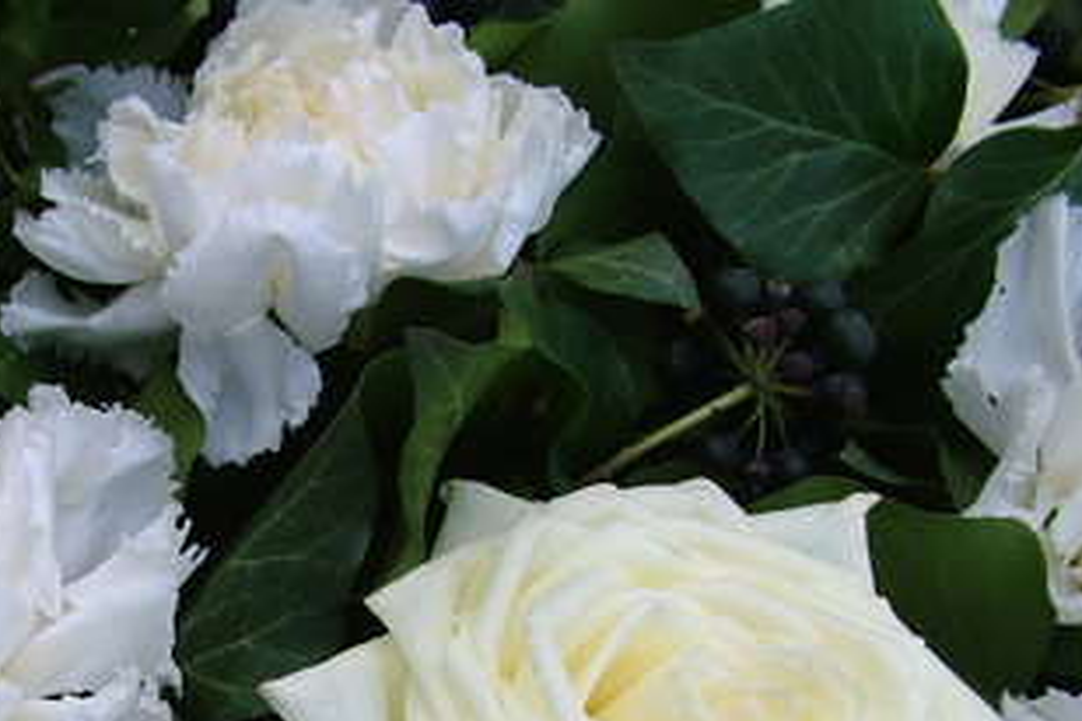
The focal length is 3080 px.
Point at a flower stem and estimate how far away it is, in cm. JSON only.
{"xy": [670, 432], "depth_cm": 36.4}
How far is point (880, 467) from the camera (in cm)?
37.5
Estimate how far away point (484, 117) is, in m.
0.351
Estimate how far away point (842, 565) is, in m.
0.339
